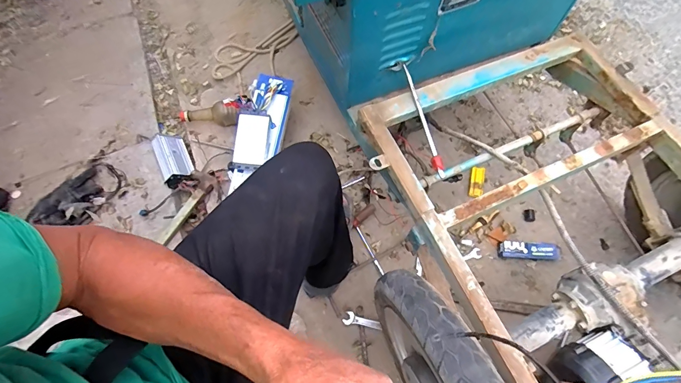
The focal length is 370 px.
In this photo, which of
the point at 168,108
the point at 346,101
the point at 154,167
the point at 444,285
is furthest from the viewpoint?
the point at 168,108

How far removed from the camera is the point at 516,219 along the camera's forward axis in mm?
1050

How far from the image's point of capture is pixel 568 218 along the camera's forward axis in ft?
3.460

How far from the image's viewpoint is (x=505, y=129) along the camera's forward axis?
118.8 centimetres

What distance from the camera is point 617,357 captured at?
2.123ft

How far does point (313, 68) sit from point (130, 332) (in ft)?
3.801

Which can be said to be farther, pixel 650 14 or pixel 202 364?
pixel 650 14

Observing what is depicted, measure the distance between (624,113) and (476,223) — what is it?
425mm

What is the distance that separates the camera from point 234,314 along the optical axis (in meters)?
0.291

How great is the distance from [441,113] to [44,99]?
1.330 metres

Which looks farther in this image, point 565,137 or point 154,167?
point 154,167

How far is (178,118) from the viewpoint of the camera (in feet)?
3.934

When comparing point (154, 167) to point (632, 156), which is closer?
point (632, 156)

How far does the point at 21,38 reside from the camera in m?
1.381

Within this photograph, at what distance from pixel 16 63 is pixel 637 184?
1975 millimetres

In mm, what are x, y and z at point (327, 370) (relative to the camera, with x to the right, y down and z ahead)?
(-9, 122, 250)

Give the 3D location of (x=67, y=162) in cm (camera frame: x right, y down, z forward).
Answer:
(-84.6, -9.1, 113.7)

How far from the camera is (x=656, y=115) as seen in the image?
2.572 feet

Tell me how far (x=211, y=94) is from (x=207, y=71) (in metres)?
0.107

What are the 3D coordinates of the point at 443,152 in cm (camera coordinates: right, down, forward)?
(33.4, -12.6, 119.4)

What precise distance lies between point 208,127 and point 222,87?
0.615 feet

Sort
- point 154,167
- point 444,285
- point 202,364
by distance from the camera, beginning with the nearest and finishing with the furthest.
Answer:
point 202,364, point 444,285, point 154,167

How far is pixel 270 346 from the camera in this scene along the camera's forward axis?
27.0cm
